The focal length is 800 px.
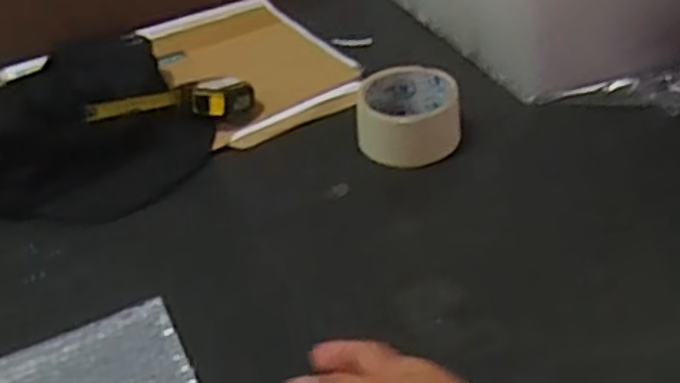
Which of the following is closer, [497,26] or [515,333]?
[515,333]

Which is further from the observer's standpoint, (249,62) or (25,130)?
(249,62)

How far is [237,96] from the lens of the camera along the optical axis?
2.376 feet

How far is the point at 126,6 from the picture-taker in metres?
0.990

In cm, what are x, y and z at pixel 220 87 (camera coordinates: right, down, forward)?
(-10.5, -9.1, 71.2)

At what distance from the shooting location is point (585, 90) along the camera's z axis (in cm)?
70.3

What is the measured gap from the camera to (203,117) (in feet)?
2.358

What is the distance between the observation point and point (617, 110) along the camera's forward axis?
711 millimetres

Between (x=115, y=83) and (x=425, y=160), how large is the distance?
10.81 inches

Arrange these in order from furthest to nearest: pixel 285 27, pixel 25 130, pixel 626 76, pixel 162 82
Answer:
pixel 285 27, pixel 162 82, pixel 626 76, pixel 25 130

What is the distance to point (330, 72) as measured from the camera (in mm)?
795

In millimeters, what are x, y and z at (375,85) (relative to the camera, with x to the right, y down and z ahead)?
(31, -95, 714)

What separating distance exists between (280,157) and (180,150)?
3.47 inches

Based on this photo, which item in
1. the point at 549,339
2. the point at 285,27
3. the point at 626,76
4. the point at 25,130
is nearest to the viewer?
the point at 549,339

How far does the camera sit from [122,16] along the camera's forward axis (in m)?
0.990

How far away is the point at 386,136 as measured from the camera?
66.3cm

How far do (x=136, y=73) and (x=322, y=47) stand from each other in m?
0.194

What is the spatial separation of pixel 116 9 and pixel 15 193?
38.5 centimetres

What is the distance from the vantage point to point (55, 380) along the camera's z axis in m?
0.505

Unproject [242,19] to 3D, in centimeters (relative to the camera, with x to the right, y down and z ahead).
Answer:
(-10.9, -19.2, 90.4)

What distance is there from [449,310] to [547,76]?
0.276 metres

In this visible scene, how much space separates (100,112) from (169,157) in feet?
0.232

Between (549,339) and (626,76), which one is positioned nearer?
(549,339)
